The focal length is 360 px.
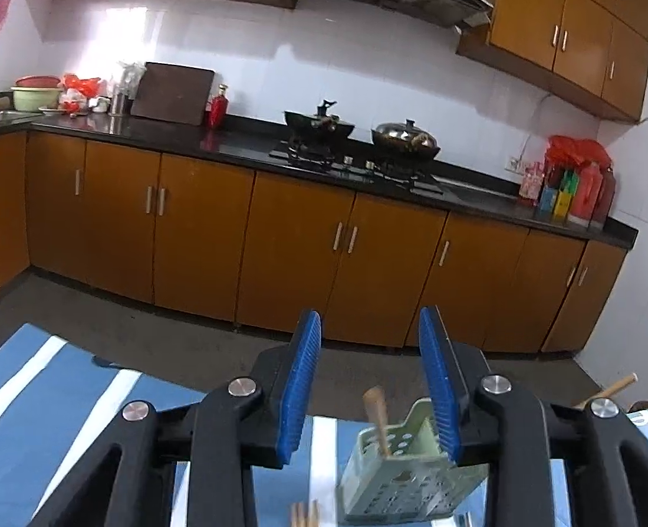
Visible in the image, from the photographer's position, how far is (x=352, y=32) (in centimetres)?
157.8

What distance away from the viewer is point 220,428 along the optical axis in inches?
2.76

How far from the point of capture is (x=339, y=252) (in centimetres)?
143.4

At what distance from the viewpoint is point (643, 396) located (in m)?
1.233

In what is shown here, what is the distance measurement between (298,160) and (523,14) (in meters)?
1.267

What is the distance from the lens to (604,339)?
1.600 m

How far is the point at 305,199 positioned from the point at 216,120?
73.1 centimetres

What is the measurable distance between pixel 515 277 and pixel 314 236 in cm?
93.3

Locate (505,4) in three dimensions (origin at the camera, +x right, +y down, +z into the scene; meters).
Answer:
(0.798, -1.171, 1.191)

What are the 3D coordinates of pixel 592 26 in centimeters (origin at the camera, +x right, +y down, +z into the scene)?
(135.9, -120.6, 118.9)

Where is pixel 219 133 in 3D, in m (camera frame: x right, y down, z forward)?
(-0.511, -0.600, 1.600)

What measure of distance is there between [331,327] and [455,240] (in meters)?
0.648

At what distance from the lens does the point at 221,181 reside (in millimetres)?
1302

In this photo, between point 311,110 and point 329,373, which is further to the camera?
point 311,110

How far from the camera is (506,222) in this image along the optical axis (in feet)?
4.616

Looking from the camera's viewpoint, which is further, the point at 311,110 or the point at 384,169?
the point at 311,110

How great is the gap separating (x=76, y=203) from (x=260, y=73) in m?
1.095

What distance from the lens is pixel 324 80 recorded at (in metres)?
1.676

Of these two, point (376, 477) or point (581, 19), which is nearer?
point (376, 477)

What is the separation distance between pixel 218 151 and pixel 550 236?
1.474 metres

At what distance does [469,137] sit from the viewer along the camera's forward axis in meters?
1.804
